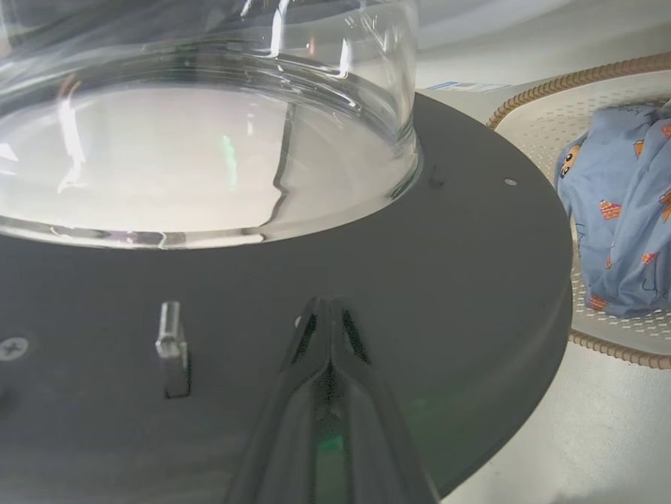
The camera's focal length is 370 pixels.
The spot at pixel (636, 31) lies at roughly 12.8 inches from the camera.
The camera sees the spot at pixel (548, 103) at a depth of 16.3 inches.
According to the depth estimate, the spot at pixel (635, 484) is 18.4 inches from the camera.
